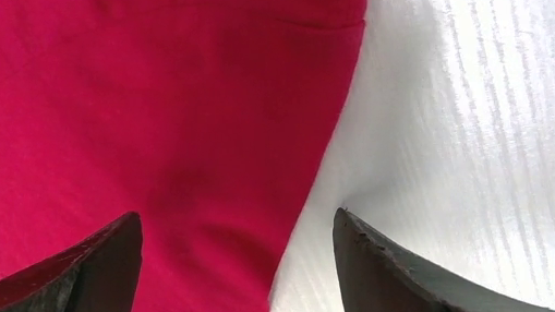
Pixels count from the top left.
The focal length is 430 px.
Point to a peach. I can't find the peach in this picture.
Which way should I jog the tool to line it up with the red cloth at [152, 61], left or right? left
